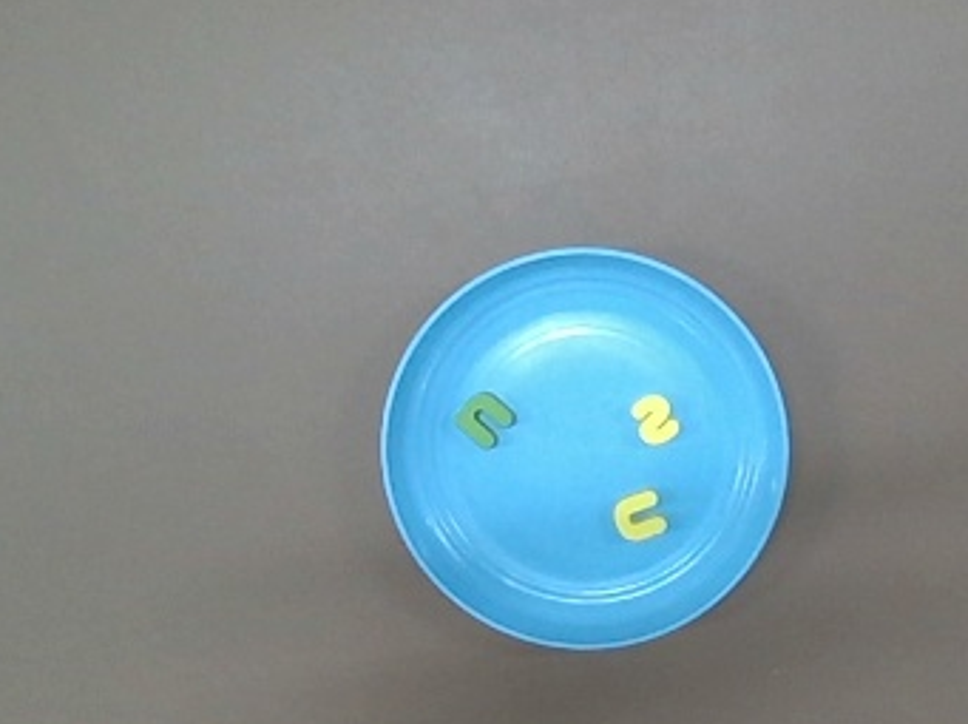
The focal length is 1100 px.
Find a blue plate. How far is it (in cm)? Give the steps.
Location: (583, 415)
Opposite edges: (381, 450), (787, 450)
Span in pixels = 787 - 381 = 406 px
True span ≈ 19.7 cm
Depth = focal length · true span / span in pixels = 1100 · 19.7 / 406 = 53.4 cm
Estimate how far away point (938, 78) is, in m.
0.54
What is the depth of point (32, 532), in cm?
56.1
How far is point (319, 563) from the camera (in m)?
0.57
